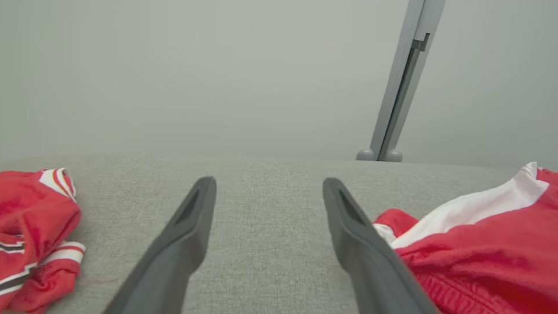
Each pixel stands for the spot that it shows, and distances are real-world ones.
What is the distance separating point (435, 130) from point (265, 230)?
58.5cm

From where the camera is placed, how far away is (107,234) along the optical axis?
0.225 m

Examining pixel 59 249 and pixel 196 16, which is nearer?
pixel 59 249

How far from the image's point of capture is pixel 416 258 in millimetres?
157

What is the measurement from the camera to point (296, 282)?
0.641 ft

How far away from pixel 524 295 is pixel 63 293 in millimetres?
264

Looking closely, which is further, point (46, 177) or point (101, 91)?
point (101, 91)

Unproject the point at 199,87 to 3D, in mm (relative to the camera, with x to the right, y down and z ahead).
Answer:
(-170, -149, 608)

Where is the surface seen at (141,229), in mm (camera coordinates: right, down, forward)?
(-116, 61, 233)

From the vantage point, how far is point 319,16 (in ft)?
1.793

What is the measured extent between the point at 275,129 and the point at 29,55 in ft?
1.761

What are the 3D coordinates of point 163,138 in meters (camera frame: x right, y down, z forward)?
(-0.272, -0.043, 0.663)

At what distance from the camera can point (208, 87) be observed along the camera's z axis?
0.608 m

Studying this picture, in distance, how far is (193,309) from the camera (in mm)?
173

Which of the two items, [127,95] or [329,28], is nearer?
[329,28]

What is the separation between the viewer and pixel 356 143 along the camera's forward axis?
67.7 cm

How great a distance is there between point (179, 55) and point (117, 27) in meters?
0.127

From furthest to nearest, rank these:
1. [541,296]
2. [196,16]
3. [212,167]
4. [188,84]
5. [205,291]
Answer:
[188,84]
[196,16]
[212,167]
[205,291]
[541,296]

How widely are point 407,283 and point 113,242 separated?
227 millimetres

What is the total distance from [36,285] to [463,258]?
252 millimetres

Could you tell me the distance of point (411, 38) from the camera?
57.1 centimetres

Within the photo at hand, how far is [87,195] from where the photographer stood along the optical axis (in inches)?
10.83

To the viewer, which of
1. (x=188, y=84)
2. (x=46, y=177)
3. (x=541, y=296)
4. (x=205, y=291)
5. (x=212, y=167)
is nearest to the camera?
(x=541, y=296)
